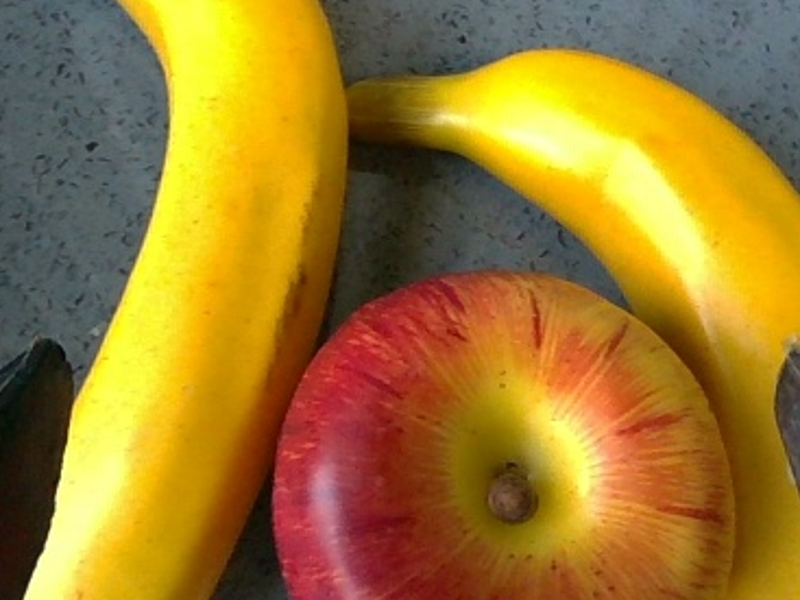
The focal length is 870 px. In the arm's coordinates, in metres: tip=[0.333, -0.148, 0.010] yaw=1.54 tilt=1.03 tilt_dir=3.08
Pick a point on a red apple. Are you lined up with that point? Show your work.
Red apple: pixel (506, 487)
Going straight down, the gripper lands at: (382, 429)
Gap right in the picture ≈ 0.017 m
Gap up in the picture ≈ -0.007 m
Picture right, in the arm's axes = (cos(yaw), sin(yaw)) = (cos(1.54), sin(1.54)) = (0.031, 1.000)
Picture up, in the arm's axes = (-sin(yaw), cos(yaw)) = (-1.000, 0.031)
Move = gap right · picture right + gap up · picture up = 0.017 · (0.031, 1.000) + (-0.007) · (-1.000, 0.031) = (0.008, 0.017) m
New position = tip + move = (0.333, -0.148) + (0.008, 0.017) = (0.341, -0.131) m
Length of the move = √(0.008² + 0.017²) = 0.019 m
Lined up (within 0.02 m)? 0.019 < 0.02, so yes
